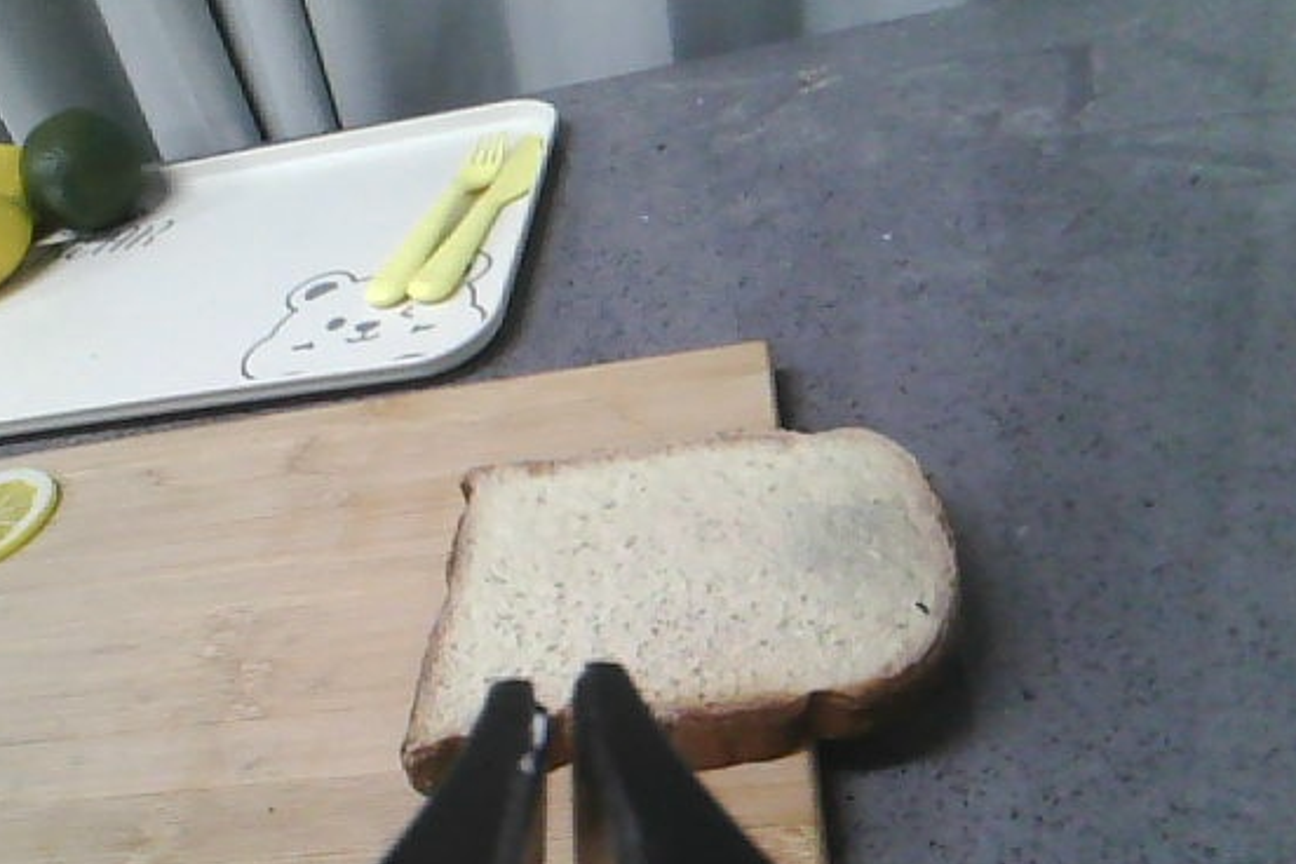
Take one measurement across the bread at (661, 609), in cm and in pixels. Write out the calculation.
True size ≈ 13.5 cm
Opposite edges: (430, 638), (956, 573)
Size in pixels = √((956 - 430)² + (638 - 573)²) = 530 px
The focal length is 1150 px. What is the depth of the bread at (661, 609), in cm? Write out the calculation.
Distance from the camera = focal length · true size / size in pixels = 1150 · 13.5 / 530 = 29.3 cm
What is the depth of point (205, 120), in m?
0.750
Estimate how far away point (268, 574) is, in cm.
37.6
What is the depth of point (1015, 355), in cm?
39.6
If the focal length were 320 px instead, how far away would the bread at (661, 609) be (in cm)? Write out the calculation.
Distance from the camera = focal length · true size / size in pixels = 320 · 13.5 / 530 = 8.2 cm
